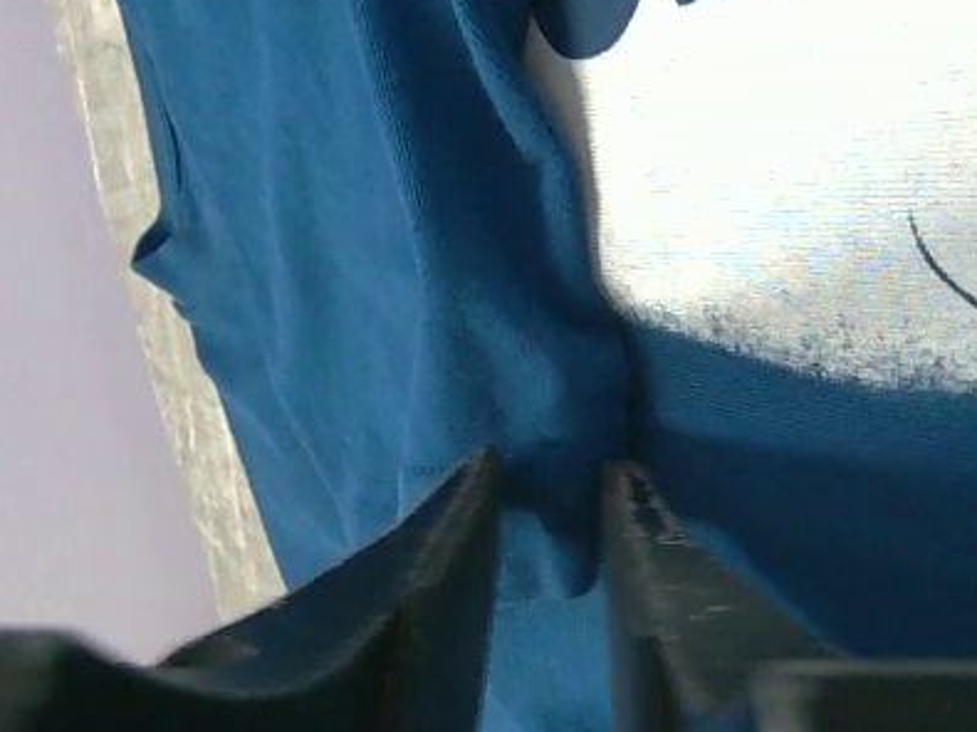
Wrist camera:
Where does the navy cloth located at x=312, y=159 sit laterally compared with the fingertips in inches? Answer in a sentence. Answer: The sideways correction needed to align the end effector with the navy cloth located at x=312, y=159 is 2.3 inches to the left.
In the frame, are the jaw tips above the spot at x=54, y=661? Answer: Yes.
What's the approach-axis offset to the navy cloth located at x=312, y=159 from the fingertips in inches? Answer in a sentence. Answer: Along the tool axis, the navy cloth located at x=312, y=159 sits beyond the tool tip by 3.7 inches.
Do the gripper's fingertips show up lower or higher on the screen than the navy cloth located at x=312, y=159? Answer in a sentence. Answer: The gripper's fingertips are lower in the camera image.
